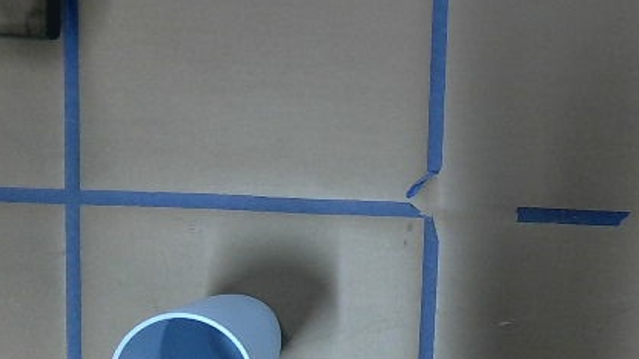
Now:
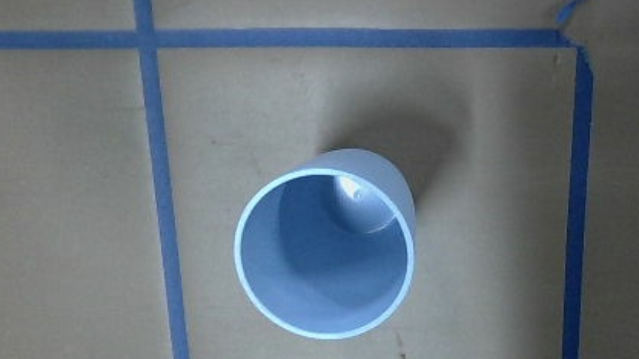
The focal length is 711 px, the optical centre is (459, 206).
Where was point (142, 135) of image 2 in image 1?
[60, 275]
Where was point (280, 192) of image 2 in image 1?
[159, 329]
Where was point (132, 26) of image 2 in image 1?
[62, 186]
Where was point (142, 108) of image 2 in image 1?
[62, 252]
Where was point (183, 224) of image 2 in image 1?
[88, 353]
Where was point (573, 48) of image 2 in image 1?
[423, 217]
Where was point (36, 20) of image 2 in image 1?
out of view
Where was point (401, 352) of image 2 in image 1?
out of view
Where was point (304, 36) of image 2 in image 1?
[203, 199]
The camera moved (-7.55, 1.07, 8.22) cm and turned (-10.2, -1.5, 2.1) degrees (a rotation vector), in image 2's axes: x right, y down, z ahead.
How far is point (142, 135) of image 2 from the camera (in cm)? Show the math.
In image 1: (60, 275)
Lens distortion: small
With the camera's turn undone = (60, 275) rotated by (10.2, 1.5, -2.1) degrees = (86, 162)
Shift in x = 86 - 142 = -56 px
Pixels from centre = 86 - 459 = -373 px
Depth = (focal length · move right - pixels from centre · move ahead) / shift = (711 · (-7.55) - (-373) · 8.22) / (-56) = (-5368.05 - (-3066.06)) / (-56) = -2301.99 / (-56) = 41.1 cm
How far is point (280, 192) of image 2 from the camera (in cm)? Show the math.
In image 1: (159, 329)
Lens distortion: small
With the camera's turn undone = (159, 329) rotated by (10.2, 1.5, -2.1) degrees = (188, 211)
Shift in x = 188 - 280 = -92 px
Pixels from centre = 188 - 459 = -271 px
Depth = (focal length · move right - pixels from centre · move ahead) / shift = (711 · (-7.55) - (-271) · 8.22) / (-92) = (-5368.05 - (-2227.62)) / (-92) = -3140.43 / (-92) = 34.1 cm
